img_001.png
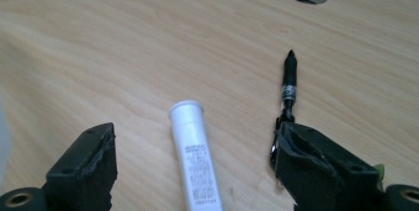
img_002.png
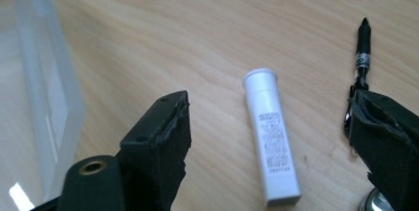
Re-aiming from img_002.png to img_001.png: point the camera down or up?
up
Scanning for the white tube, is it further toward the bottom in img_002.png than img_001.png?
no
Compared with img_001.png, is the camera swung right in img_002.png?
no
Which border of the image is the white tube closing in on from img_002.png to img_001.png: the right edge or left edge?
left edge
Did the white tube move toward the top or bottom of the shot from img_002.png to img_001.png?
bottom
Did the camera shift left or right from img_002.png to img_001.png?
right
